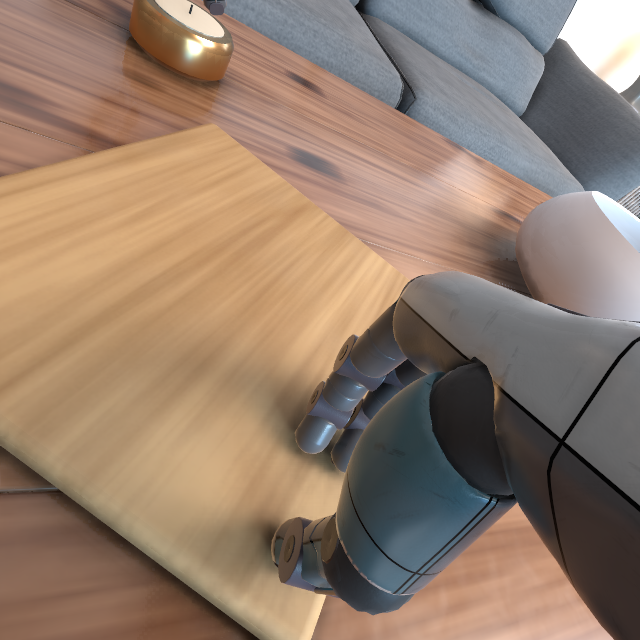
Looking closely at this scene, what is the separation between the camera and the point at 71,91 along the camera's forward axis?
347mm

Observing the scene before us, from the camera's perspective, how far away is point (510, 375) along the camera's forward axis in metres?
0.086

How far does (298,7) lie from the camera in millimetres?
895

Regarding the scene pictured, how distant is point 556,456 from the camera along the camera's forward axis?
0.070 meters

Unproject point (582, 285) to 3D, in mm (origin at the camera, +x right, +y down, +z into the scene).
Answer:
(302, -40, 475)

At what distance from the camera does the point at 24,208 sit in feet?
0.760

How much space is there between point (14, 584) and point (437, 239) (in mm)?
527

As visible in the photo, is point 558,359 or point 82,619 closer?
point 558,359

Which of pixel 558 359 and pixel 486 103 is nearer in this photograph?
pixel 558 359

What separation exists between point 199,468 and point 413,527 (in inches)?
4.98

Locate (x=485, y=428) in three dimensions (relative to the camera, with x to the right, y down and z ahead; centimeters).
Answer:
(3.5, 2.3, 8.6)

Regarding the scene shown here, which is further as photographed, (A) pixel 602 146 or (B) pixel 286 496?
(A) pixel 602 146

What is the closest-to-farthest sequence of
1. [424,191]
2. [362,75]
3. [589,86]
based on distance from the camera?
[424,191]
[362,75]
[589,86]

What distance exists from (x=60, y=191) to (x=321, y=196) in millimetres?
270

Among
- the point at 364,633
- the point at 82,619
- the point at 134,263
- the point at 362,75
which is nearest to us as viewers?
the point at 82,619

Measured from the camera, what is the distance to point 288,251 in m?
0.335

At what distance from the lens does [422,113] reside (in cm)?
109.9

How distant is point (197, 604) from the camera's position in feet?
0.580

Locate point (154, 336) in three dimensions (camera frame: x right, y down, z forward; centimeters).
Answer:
(-9.0, 0.9, 22.4)

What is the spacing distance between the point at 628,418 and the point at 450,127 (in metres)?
1.251

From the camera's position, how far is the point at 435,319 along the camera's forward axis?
12.1 centimetres

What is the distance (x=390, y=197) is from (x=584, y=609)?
0.467 m

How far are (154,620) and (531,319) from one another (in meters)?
0.182
